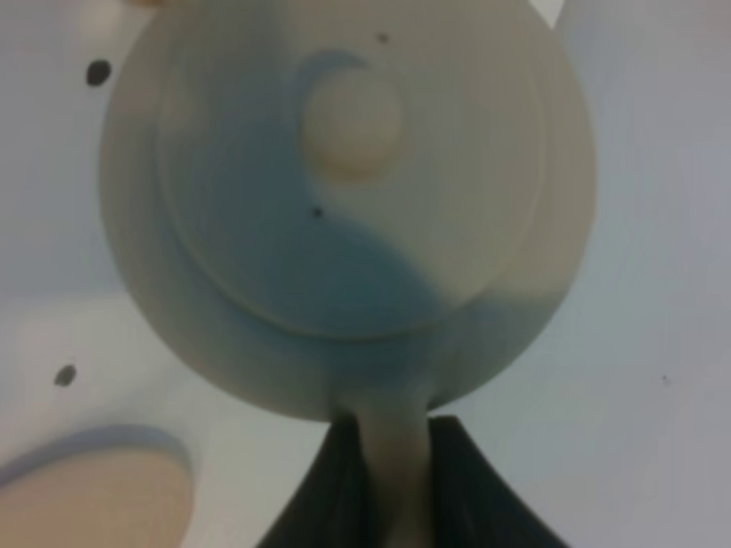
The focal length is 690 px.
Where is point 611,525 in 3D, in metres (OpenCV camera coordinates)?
(0.132, 0.136, 0.380)

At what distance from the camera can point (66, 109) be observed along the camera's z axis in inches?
7.10

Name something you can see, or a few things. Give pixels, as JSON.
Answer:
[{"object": "brown teapot", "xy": [344, 206]}]

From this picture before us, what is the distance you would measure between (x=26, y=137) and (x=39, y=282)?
4.5 cm

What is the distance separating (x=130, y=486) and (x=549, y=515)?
8.96 inches

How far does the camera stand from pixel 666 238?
35.1cm

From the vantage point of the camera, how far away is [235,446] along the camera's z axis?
31.2 cm

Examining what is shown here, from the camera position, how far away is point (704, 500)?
0.381 meters

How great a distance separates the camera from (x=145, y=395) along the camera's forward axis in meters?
0.257

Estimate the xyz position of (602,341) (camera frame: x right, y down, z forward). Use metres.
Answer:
(0.121, 0.035, 0.362)

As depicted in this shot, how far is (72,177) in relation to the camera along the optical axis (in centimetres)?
19.2

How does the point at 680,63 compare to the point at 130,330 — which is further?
the point at 680,63

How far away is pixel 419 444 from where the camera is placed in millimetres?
105

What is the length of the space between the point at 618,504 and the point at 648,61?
0.229 m

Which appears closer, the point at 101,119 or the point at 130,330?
the point at 101,119

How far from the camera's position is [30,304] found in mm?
204

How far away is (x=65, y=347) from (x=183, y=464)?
0.086 meters

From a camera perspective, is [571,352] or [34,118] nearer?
[34,118]
